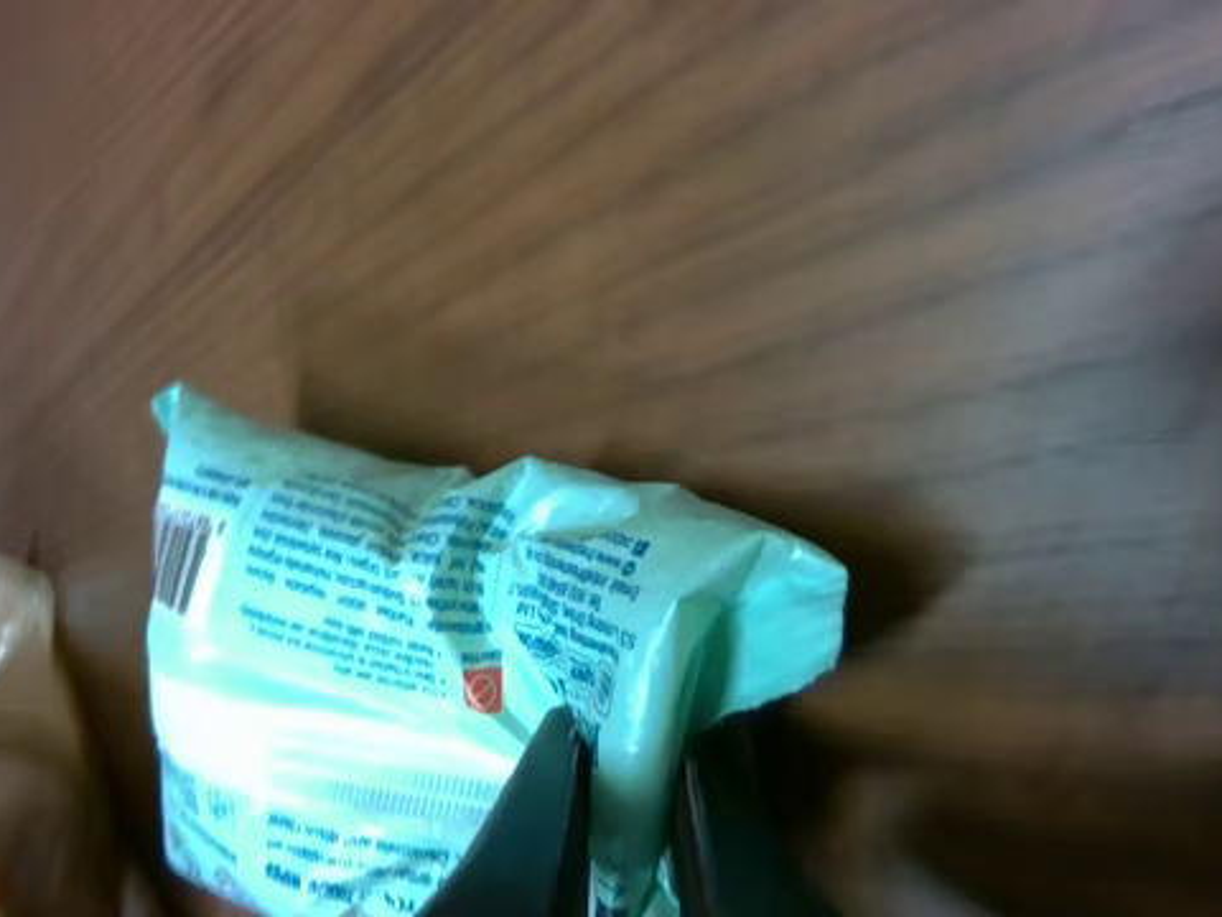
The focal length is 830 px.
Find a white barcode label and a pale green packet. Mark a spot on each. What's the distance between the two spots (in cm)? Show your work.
White barcode label: pixel (184, 531), depth ≈ 11.5 cm
Pale green packet: pixel (398, 602), depth ≈ 10.3 cm
Gap in the image plane ≈ 3.4 cm
Depth gap = 11.5 - 10.3 = 1.2 cm
Total distance = √(gap in the image plane² + depth gap²) = √(3.4² + 1.2²) = 3.6 cm
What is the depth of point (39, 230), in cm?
24.2
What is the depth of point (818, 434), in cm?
9.5
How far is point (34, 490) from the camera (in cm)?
26.2
